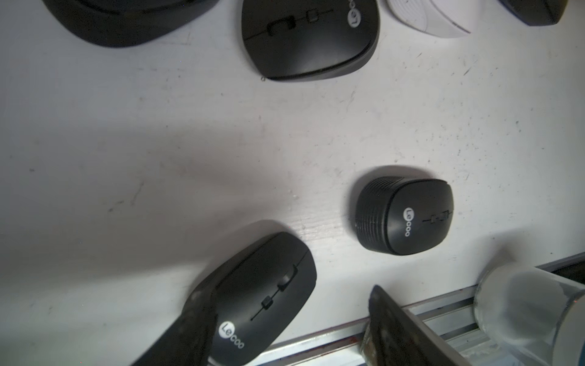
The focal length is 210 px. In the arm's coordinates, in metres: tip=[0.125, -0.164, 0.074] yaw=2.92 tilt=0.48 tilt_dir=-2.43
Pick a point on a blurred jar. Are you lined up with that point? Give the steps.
Blurred jar: at (531, 313)
Spot straight below the gripper: (270, 251)
Error right in the image ≈ 0.247 m
Error up in the image ≈ -0.081 m
Image right, in the arm's axes = (cos(yaw), sin(yaw)) = (cos(2.92), sin(2.92)) = (-0.976, 0.220)
Image up, in the arm's axes = (-sin(yaw), cos(yaw)) = (-0.220, -0.976)
Move = error right × image right + error up × image up = 0.247 × (-0.976, 0.220) + (-0.081) × (-0.220, -0.976) = (-0.223, 0.133) m
Target = tip + move = (0.125, -0.164) + (-0.223, 0.133) = (-0.098, -0.031) m
Length of the move = √((-0.223)² + 0.133²) = 0.260 m
Lined up (within 0.02 m)? 0.260 ≥ 0.02, so no
